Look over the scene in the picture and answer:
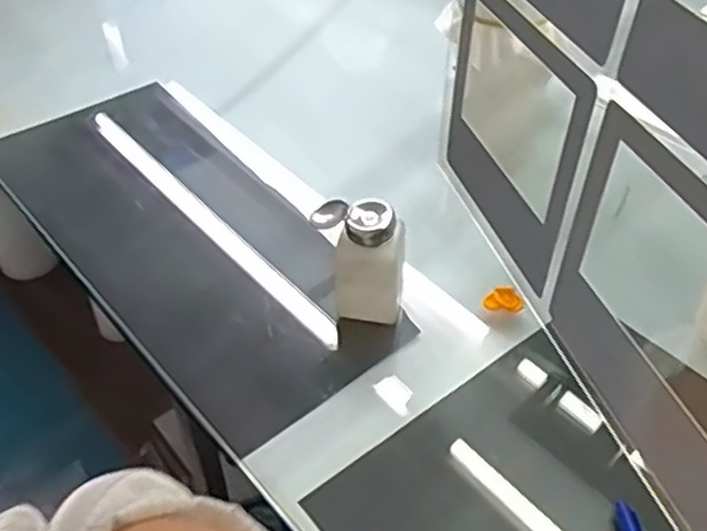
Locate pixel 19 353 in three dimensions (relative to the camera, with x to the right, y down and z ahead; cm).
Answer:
(-75.9, 19.6, 184.9)

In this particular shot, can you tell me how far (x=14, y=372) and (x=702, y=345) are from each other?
5.372 feet

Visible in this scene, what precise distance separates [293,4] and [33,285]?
822 millimetres

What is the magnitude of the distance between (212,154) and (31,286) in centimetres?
64.1

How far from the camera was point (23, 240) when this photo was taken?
1630 millimetres

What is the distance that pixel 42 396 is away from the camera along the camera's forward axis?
190.7 cm

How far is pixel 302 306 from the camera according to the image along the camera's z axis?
1980mm

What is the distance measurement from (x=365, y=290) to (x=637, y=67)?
0.46 meters

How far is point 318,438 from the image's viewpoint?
627 mm

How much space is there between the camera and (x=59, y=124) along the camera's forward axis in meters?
0.94

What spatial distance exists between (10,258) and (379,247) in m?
1.28

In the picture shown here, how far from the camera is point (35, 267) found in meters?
1.68

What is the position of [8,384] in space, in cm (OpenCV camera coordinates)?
(-79.1, 27.0, 187.6)

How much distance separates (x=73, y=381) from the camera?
1898mm

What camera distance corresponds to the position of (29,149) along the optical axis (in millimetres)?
937

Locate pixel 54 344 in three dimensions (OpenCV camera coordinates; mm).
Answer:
(-677, 174, 1833)

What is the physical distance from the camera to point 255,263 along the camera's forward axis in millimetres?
1975
